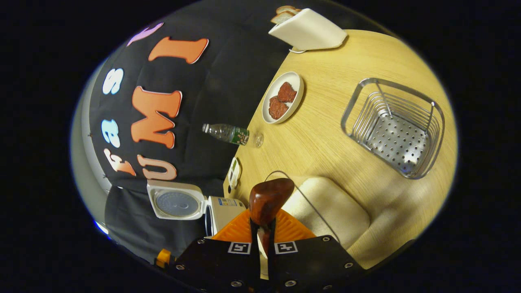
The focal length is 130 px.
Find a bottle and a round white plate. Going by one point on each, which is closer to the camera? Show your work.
Bottle: pixel (228, 133), depth ~ 42.6 cm
Round white plate: pixel (290, 76), depth ~ 36.3 cm
Compare the depths: 36.3 < 42.6
Closer: round white plate
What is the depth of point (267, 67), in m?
0.50
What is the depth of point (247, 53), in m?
0.43
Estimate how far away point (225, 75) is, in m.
0.48
